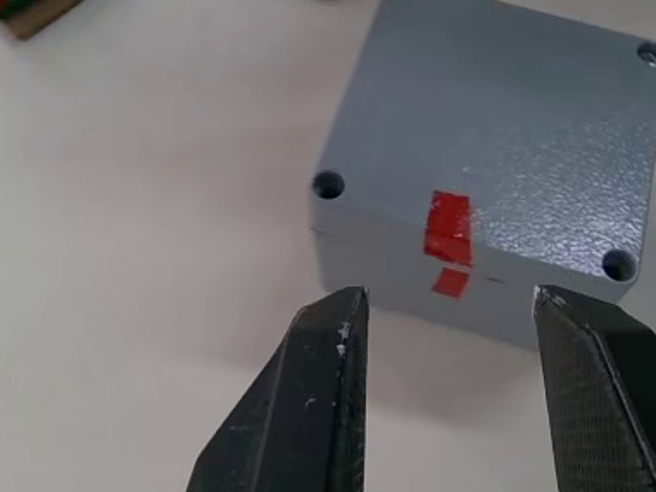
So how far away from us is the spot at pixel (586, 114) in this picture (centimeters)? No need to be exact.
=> 16 cm
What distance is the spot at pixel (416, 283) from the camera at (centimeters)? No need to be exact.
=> 17 cm
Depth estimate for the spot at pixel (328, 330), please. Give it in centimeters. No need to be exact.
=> 8 cm
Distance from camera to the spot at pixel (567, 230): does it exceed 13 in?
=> no
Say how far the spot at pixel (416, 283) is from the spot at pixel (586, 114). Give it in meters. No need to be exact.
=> 0.06 m
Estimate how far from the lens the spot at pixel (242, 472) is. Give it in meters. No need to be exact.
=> 0.06 m
